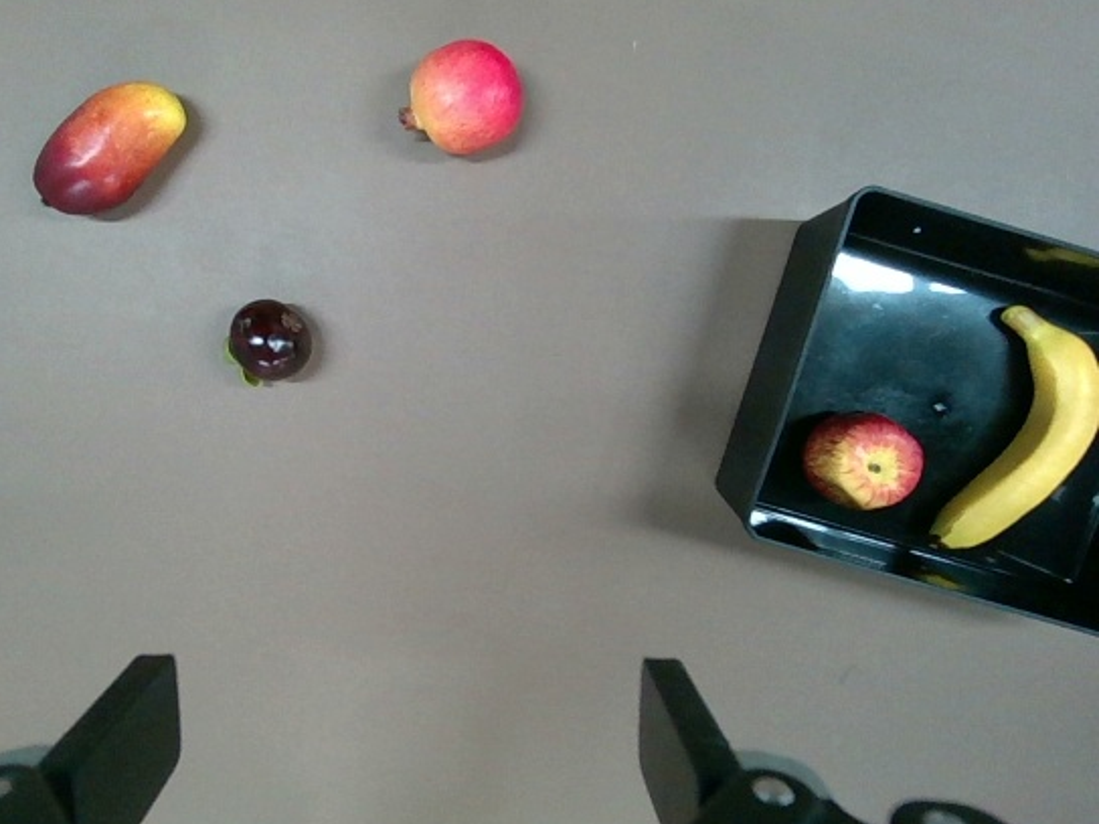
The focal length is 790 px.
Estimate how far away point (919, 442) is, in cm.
61.4
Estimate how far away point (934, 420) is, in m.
0.612
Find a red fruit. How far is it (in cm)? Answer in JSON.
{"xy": [466, 88], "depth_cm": 52.3}
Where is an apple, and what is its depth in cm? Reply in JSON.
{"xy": [863, 458], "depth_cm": 55.1}
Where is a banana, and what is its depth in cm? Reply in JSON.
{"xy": [1061, 428], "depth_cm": 56.7}
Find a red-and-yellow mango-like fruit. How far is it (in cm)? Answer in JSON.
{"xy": [116, 138], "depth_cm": 55.3}
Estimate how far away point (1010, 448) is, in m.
0.596
